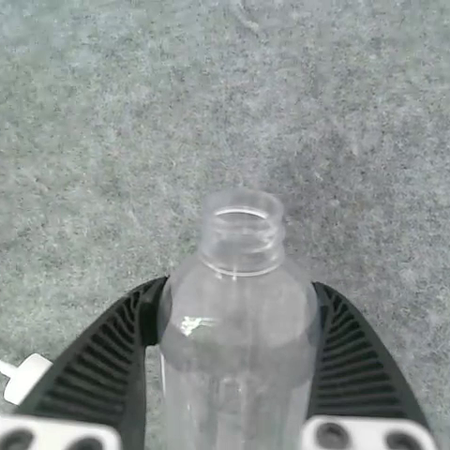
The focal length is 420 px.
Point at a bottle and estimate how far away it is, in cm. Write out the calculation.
Pixel: (220, 347)
Edges: (157, 319), (318, 319)
Span in pixels = 318 - 157 = 161 px
Real span ≈ 4.5 cm
Depth = focal length · real span / span in pixels = 420 · 4.5 / 161 = 11.7 cm
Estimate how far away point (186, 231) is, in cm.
22.8
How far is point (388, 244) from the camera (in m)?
0.23
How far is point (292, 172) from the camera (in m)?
0.24
